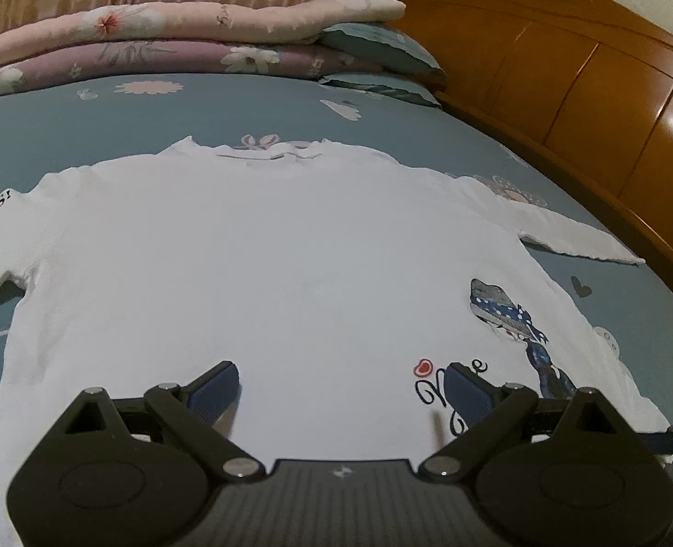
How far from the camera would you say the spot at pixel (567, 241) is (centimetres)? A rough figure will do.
42 centimetres
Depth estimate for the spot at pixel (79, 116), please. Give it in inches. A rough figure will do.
15 inches
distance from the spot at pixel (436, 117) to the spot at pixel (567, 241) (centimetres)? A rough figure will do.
60 centimetres
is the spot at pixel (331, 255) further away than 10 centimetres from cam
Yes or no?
Yes
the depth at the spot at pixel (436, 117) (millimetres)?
865 millimetres
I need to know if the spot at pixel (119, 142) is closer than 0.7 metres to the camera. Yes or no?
Yes
